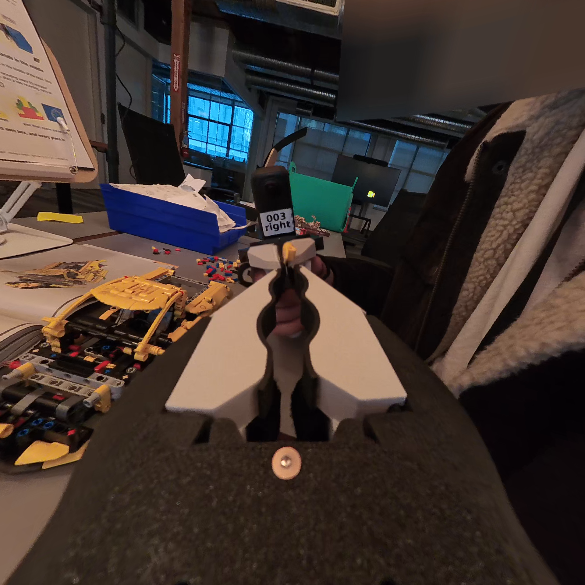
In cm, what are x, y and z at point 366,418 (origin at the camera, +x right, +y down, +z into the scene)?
(1.9, 3.2, 6.3)

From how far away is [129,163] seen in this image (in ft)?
14.01

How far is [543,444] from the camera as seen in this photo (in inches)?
5.83

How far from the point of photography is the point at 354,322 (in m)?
0.09

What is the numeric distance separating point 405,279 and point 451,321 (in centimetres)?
9.4

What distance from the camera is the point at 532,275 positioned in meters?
0.19

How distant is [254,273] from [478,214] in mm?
220

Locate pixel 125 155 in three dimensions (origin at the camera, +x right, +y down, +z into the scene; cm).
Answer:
(-286.4, -235.0, 422.1)

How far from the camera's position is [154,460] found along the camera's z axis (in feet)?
0.17

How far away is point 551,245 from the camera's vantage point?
188 millimetres

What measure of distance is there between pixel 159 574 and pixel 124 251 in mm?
579

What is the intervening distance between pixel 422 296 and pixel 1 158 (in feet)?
1.97

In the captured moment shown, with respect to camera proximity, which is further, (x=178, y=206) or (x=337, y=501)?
(x=178, y=206)

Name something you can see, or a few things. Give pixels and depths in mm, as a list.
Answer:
- blue bin [168, 218]: 564 mm
- open instruction book [47, 285]: 289 mm
- coat [506, 253]: 219 mm

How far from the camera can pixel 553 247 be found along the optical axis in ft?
0.61

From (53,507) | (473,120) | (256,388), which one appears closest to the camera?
(256,388)

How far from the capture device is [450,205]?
0.29 m

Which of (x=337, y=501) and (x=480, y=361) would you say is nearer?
(x=337, y=501)
